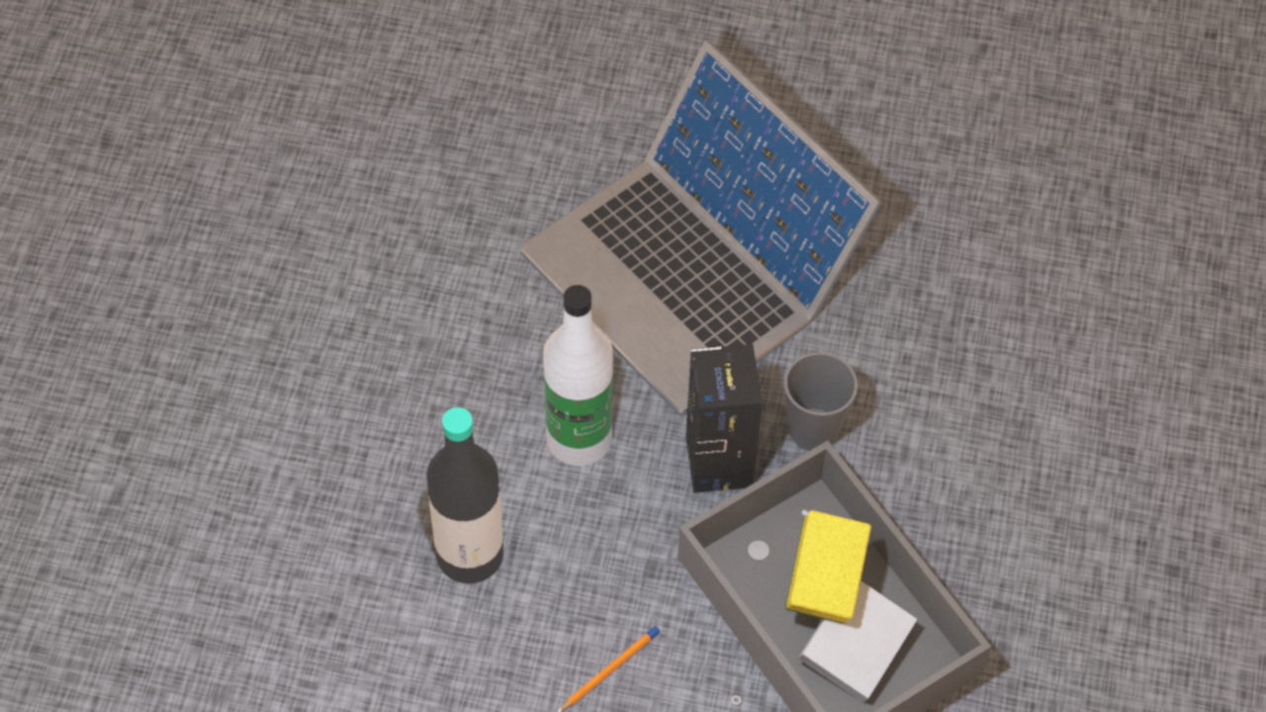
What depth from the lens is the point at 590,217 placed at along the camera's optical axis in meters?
3.050

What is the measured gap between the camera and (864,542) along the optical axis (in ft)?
8.926

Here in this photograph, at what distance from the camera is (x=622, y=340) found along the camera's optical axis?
116.59 inches

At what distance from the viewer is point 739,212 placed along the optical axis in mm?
3013

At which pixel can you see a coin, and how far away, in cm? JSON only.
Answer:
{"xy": [758, 550], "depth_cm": 282.9}

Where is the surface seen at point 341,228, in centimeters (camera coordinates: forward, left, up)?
(305.2, 35.2, 15.4)

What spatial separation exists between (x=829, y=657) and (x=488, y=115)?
0.850 meters

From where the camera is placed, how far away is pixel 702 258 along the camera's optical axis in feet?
9.911

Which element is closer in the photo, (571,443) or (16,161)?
(571,443)

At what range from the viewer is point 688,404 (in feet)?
9.279

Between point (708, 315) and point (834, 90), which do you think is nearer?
point (708, 315)

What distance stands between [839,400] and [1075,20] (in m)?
0.678

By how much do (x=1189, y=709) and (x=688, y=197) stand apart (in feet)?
2.791

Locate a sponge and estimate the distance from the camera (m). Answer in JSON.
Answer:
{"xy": [828, 567], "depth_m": 2.709}

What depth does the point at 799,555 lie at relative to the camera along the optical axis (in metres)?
2.719

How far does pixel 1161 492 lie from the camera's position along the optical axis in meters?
2.879

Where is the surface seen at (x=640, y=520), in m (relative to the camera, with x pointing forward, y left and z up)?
(2.852, -0.008, -0.186)

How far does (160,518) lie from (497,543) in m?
0.393

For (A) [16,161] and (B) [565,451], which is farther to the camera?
(A) [16,161]
